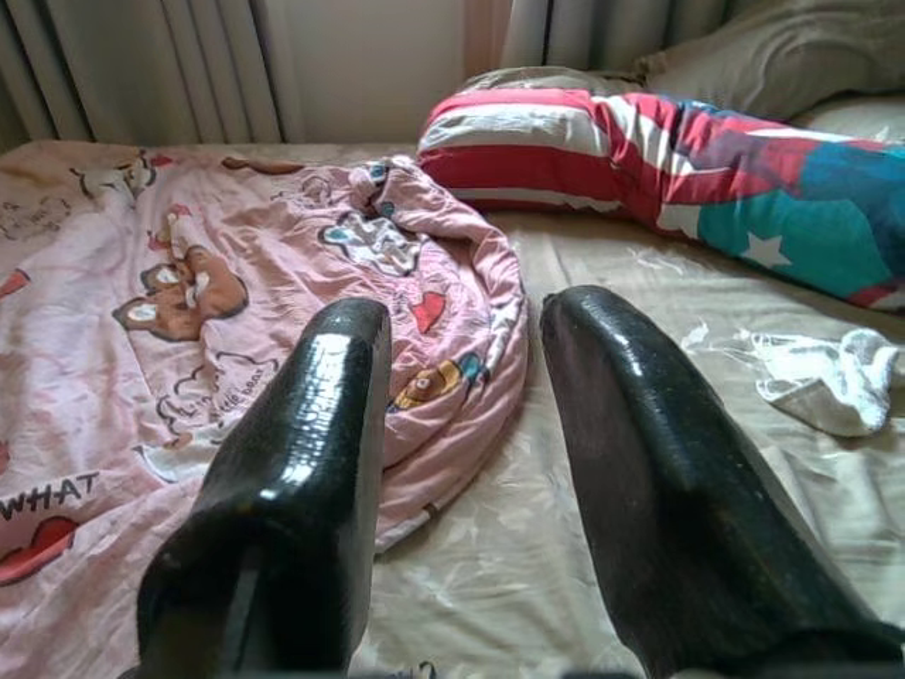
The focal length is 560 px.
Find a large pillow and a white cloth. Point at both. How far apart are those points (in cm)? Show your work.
Large pillow: pixel (802, 204), depth ≈ 72.1 cm
White cloth: pixel (830, 385), depth ≈ 60.1 cm
Offset in the image plane ≈ 22.7 cm
Depth offset = 72.1 − 60.1 = 12.0 cm
Distance = √(offset in the image plane² + depth offset²) = √(22.7² + 12.0²) = 25.7 cm
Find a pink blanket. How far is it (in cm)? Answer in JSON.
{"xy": [164, 275], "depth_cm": 78.3}
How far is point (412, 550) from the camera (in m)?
0.467
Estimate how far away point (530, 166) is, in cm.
91.5
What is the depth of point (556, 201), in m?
0.940
